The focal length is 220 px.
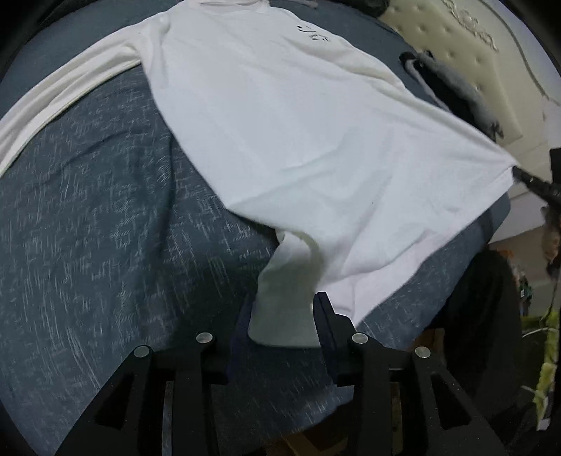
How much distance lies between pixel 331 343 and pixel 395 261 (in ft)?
0.481

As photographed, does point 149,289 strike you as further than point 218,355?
Yes

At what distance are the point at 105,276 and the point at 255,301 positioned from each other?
0.358 ft

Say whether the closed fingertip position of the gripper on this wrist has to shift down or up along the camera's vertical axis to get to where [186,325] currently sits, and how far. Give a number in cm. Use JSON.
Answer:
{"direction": "down", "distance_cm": 2.4}

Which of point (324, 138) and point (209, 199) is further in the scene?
point (324, 138)

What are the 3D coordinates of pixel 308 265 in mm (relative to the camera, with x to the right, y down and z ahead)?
(20, 18, 157)

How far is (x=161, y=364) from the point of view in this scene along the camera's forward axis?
0.201 feet

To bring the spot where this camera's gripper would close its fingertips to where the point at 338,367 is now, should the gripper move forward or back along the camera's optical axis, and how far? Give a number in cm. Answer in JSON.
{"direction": "back", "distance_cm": 6.4}

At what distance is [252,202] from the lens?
0.533 ft

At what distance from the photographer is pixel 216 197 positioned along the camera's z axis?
0.529 ft

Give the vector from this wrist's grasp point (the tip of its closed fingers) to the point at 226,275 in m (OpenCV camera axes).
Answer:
(-0.039, -0.009, 0.019)

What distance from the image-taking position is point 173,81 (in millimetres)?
161

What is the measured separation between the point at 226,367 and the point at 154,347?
9.0 cm

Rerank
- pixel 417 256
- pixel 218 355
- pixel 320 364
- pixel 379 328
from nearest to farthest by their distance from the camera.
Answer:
pixel 218 355, pixel 320 364, pixel 379 328, pixel 417 256

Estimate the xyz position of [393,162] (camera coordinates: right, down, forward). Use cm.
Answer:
(13.6, -9.3, 22.0)

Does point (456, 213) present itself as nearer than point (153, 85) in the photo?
No

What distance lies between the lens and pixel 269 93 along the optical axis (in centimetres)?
19.6

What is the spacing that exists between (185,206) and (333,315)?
4.97 inches

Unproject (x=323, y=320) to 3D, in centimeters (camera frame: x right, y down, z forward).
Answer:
(2.0, 3.7, 9.4)

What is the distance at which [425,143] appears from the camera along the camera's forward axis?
10.30 inches

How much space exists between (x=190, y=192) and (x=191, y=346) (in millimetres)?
120

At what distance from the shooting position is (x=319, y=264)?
158mm

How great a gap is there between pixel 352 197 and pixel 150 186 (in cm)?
16.9

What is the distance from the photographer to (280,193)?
0.168 meters

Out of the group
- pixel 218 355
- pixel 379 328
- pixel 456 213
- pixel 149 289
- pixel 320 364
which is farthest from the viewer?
pixel 456 213

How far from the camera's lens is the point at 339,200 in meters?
0.180

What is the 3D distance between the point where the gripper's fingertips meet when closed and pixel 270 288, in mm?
21
